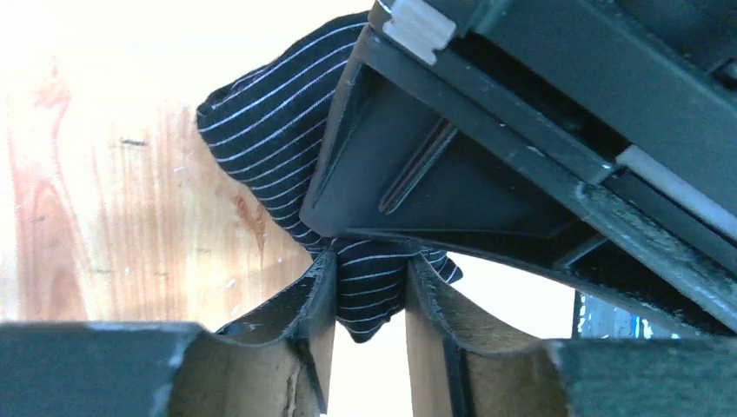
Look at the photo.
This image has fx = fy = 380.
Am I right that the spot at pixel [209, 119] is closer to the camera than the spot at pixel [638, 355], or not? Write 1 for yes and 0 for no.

0

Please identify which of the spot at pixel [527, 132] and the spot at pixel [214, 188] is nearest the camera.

spot at pixel [527, 132]

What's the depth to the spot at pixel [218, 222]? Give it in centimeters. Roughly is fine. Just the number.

14

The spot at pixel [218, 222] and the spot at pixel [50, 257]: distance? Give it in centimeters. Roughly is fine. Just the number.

5

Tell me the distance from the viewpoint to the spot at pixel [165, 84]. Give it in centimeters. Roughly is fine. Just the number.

13

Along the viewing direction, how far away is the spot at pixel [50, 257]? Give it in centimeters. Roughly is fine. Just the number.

12

